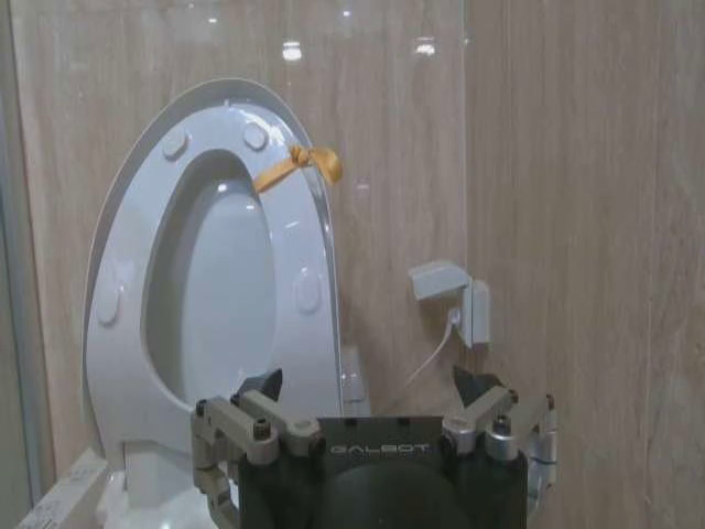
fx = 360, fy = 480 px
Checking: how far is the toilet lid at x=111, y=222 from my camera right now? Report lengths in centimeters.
56.2 centimeters.
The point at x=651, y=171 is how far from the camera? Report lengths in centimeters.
29.9 centimeters.
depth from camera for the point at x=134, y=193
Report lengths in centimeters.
56.2 centimeters.
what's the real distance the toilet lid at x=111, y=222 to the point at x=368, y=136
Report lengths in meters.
0.510 meters.
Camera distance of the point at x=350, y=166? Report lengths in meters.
0.807 meters.
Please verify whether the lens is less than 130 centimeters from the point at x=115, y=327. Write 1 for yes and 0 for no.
1
